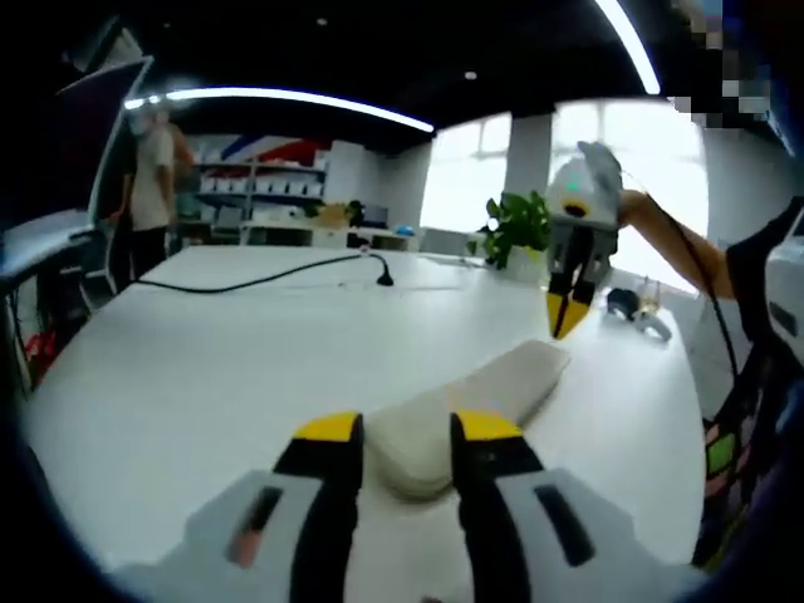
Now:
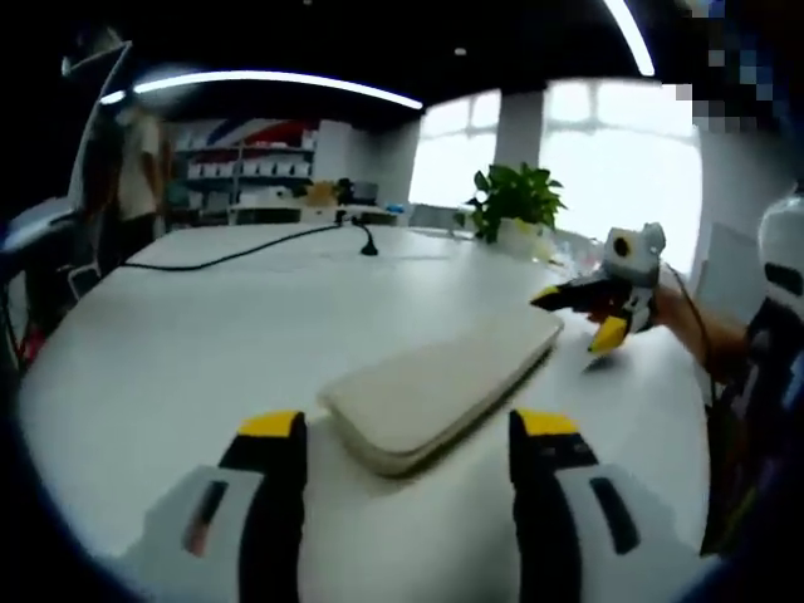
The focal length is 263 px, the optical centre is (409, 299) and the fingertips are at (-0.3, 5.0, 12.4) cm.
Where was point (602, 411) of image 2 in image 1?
[607, 439]
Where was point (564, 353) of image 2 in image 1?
[573, 385]
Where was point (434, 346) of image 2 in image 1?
[453, 384]
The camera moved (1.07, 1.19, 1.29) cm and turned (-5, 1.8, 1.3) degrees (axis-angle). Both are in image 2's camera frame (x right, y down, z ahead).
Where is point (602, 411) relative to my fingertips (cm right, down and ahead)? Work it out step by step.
In image 1: (607, 439)
Lens distortion: too large to triangulate
Depth ≈ 14.5 cm
Right of the camera ≈ 14.6 cm
Down from the camera ≈ 8.5 cm
Offset = (right, down, depth) − fingertips = (14.6, 8.5, 14.5) − (-0.3, 5.0, 12.4) = (14.9, 3.5, 2.1) cm
Between the fingers? no
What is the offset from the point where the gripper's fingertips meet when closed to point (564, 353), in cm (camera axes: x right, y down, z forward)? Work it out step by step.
In image 1: (573, 385)
Lens distortion: too large to triangulate
Depth ≈ 22.8 cm
Right of the camera ≈ 15.7 cm
Down from the camera ≈ 5.5 cm
Offset = (right, down, depth) − fingertips = (15.7, 5.5, 22.8) − (-0.3, 5.0, 12.4) = (16.0, 0.5, 10.4) cm
Between the fingers? no
